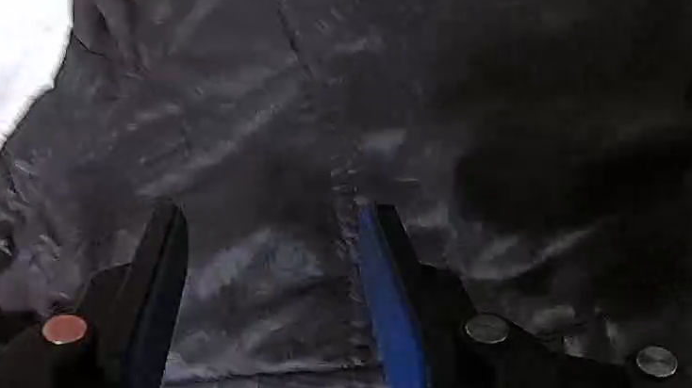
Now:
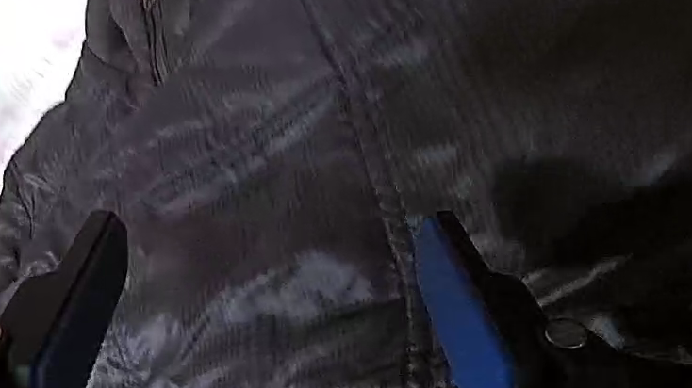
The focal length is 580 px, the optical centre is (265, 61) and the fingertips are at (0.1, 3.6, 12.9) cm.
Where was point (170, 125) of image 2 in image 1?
[149, 111]
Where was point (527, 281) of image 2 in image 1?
[471, 264]
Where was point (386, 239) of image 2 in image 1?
[336, 219]
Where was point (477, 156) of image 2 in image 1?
[423, 142]
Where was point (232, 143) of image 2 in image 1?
[204, 128]
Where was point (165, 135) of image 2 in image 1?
[145, 120]
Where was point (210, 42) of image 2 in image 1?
[188, 30]
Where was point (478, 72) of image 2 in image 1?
[428, 63]
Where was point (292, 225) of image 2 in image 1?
[255, 205]
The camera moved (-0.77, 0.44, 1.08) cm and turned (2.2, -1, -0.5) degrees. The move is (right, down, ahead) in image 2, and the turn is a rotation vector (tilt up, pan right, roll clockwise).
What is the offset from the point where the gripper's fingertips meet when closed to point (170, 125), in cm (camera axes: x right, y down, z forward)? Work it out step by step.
In image 1: (149, 111)
Lens distortion: too large to triangulate
Depth ≈ 26.0 cm
Right of the camera = (x - centre x) × depth / focal length = (170 - 265) × 26.0 / 580 = -4.3 cm
Down from the camera = (y - centre y) × depth / focal length = (125 - 61) × 26.0 / 580 = 2.9 cm
Offset = (right, down, depth) - fingertips = (-4.3, 2.9, 26.0) - (0.1, 3.6, 12.9) = (-4.4, -0.7, 13.1) cm
Between the fingers? no
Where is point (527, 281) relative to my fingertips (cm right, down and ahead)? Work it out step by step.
In image 1: (471, 264)
Lens distortion: too large to triangulate
Depth ≈ 11.9 cm
Right of the camera ≈ 6.2 cm
Down from the camera ≈ 5.2 cm
Offset = (right, down, depth) - fingertips = (6.2, 5.2, 11.9) - (0.1, 3.6, 12.9) = (6.1, 1.6, -1.0) cm
Between the fingers? no
